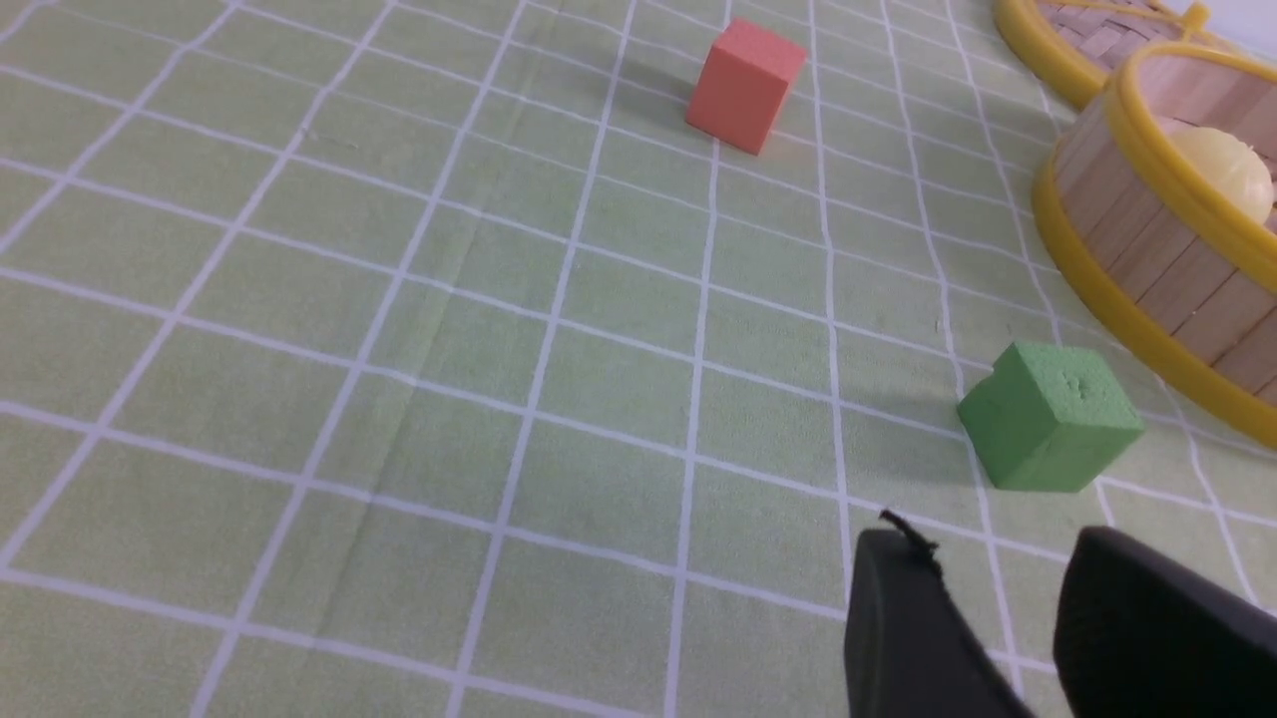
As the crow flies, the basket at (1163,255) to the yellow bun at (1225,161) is 0.06 metres.
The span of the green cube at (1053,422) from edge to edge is 0.05 metres.
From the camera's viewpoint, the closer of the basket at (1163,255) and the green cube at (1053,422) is the green cube.
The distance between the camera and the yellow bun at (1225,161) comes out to 0.38 metres.
